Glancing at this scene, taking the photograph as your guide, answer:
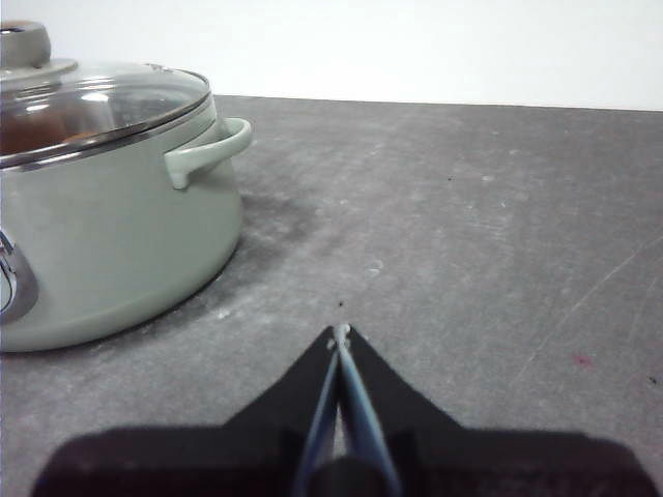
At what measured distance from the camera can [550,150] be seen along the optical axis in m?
0.557

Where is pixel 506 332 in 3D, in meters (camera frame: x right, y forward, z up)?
(0.109, 0.306, -0.056)

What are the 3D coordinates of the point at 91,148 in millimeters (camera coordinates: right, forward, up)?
(-137, 260, 55)

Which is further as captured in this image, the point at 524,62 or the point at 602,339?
the point at 524,62

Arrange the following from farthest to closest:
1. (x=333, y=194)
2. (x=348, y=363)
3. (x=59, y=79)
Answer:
(x=333, y=194) > (x=59, y=79) > (x=348, y=363)

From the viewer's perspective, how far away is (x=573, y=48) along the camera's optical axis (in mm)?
653

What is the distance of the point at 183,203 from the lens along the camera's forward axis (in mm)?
309

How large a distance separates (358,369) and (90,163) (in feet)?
0.742

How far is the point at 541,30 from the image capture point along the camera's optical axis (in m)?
0.659

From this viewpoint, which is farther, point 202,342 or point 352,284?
point 352,284

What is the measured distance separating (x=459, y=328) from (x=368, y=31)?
60.0 cm

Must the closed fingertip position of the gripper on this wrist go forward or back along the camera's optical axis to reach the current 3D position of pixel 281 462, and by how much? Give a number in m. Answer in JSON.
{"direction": "back", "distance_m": 0.078}

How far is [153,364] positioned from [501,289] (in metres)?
0.247

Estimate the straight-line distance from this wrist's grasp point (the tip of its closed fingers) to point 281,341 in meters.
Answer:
0.191

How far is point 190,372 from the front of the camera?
299mm

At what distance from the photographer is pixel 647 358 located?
0.278m

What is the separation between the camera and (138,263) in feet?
0.973

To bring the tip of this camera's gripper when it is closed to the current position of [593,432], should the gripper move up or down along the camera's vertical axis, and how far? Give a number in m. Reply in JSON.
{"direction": "down", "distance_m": 0.070}

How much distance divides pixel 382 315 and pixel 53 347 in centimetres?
21.7

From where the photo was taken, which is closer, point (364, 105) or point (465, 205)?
point (465, 205)

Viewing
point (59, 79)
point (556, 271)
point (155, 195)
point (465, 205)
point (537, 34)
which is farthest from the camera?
point (537, 34)

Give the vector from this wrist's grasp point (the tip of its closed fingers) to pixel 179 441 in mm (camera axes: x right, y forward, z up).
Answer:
(-19, -79, 3)

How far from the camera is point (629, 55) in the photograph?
63.0cm

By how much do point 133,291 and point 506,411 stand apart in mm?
236

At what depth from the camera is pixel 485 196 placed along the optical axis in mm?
473

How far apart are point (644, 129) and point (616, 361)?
1.433ft

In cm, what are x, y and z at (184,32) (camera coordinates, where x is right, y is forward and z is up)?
(-29.2, 88.7, 40.6)
